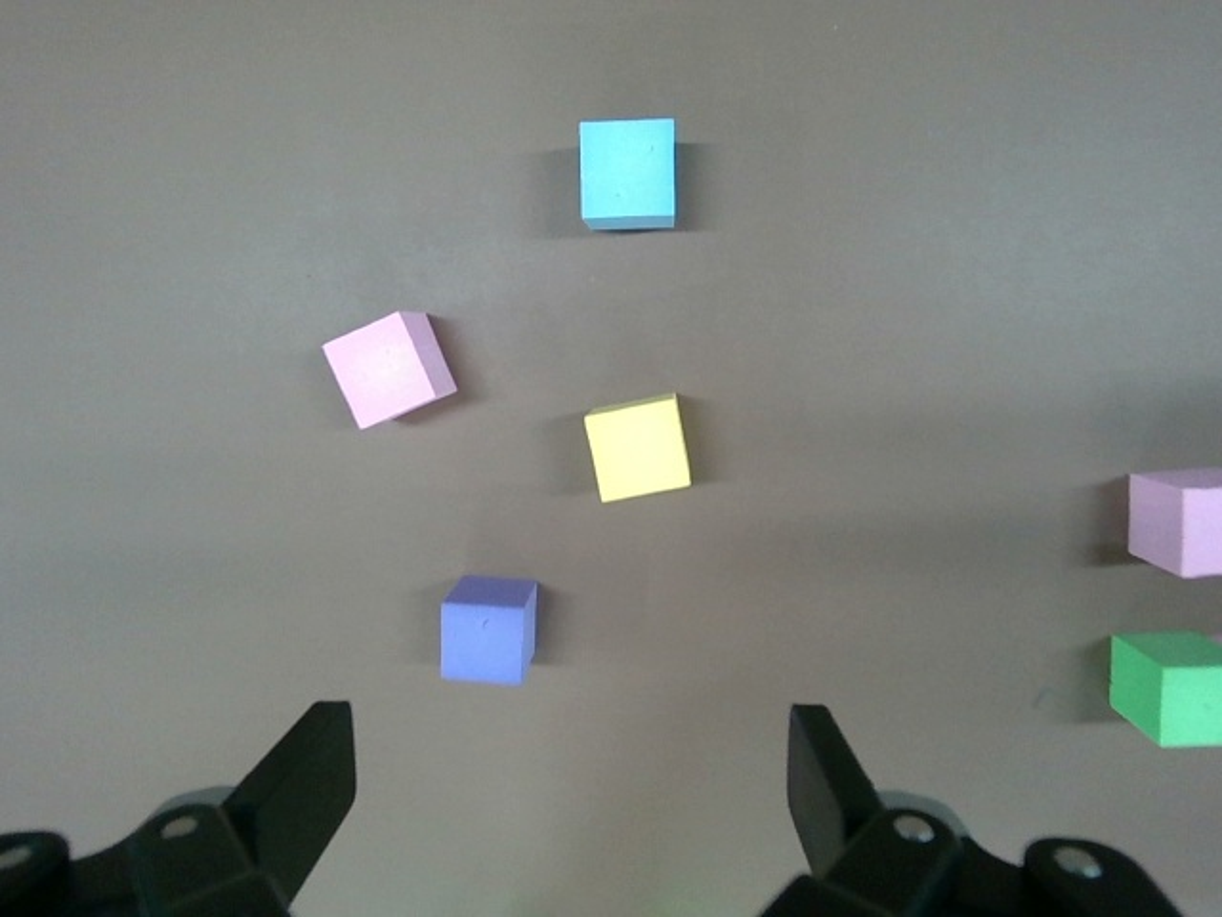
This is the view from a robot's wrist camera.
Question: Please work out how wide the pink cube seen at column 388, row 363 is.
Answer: Looks like 7.5cm.

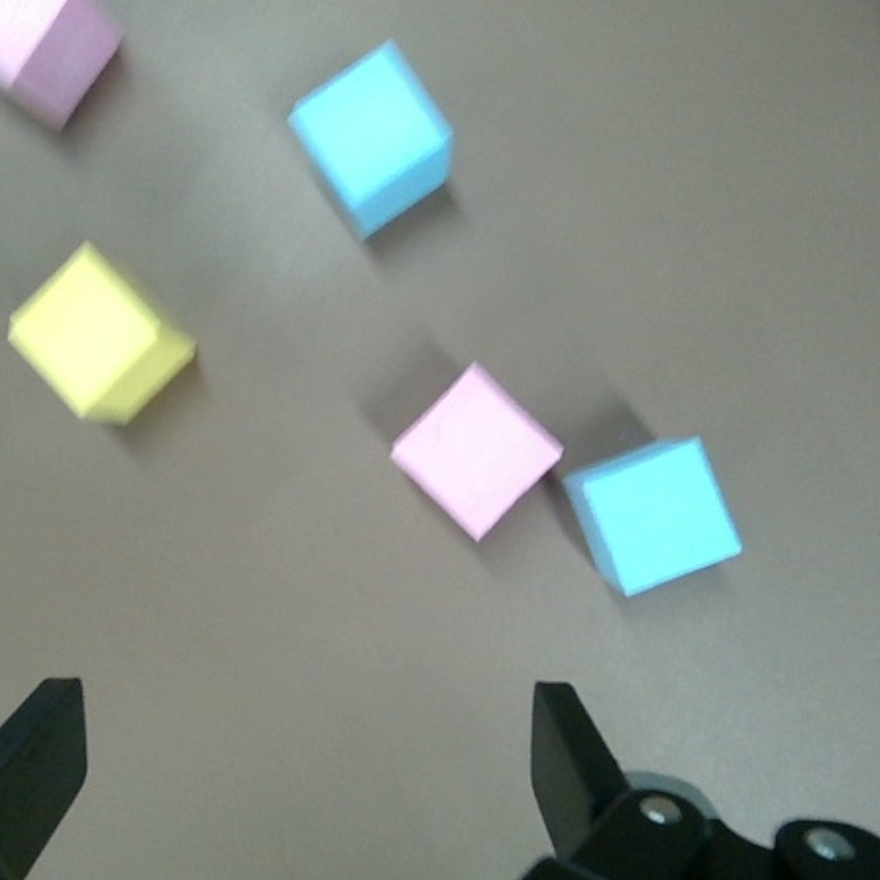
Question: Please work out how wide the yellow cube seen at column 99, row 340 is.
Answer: Looks like 8.5cm.

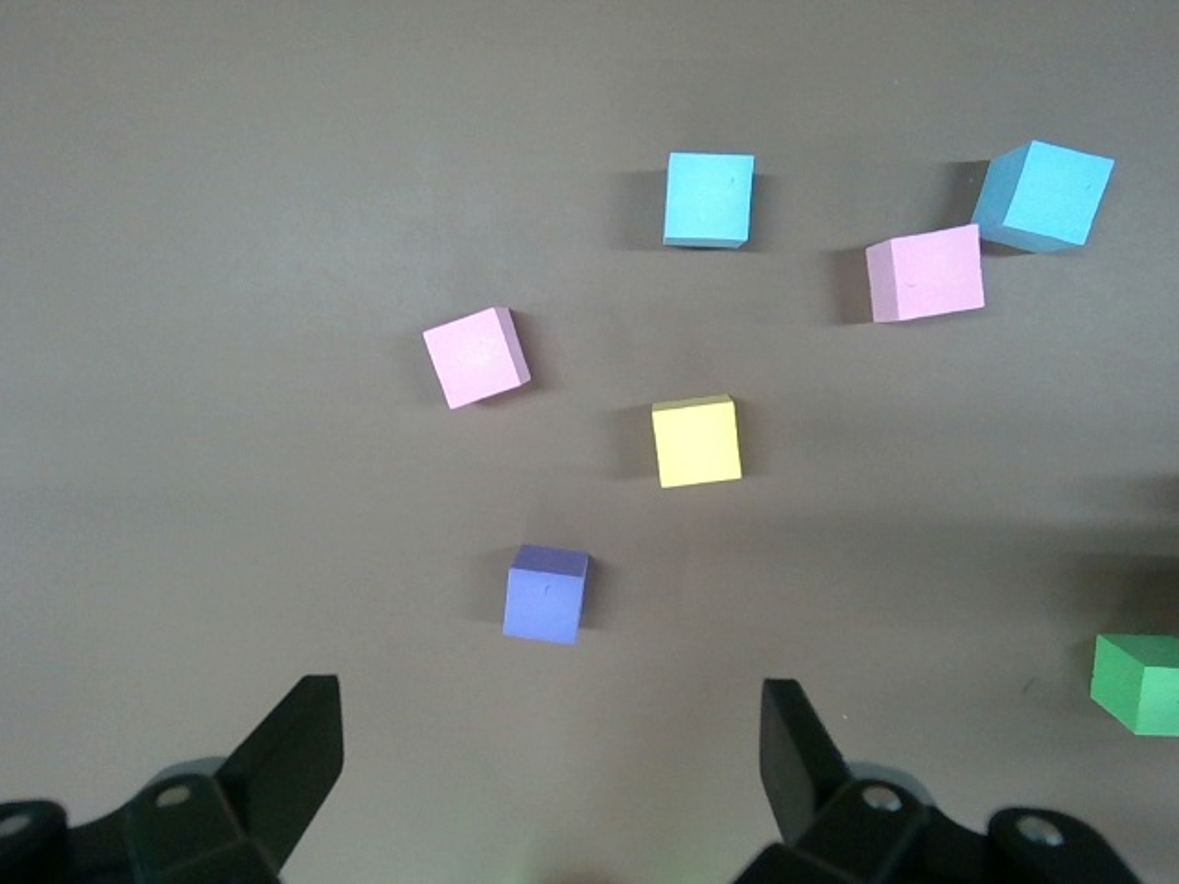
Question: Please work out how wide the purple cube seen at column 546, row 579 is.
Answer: Looks like 6.1cm.

